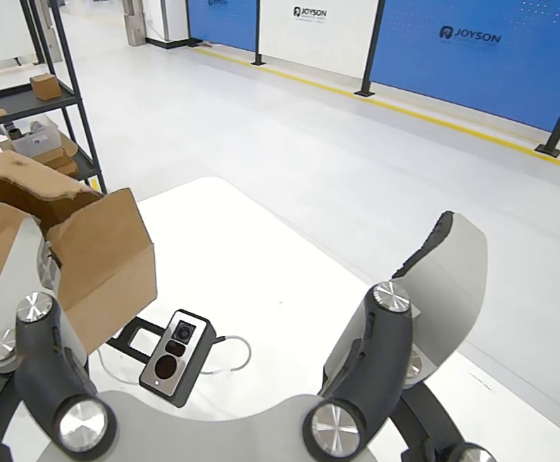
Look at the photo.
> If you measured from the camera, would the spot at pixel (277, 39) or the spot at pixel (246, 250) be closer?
spot at pixel (246, 250)
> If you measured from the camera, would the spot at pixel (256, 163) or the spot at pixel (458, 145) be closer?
spot at pixel (256, 163)
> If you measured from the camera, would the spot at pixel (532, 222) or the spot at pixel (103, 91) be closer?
spot at pixel (532, 222)
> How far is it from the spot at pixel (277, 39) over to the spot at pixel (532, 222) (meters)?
2.82
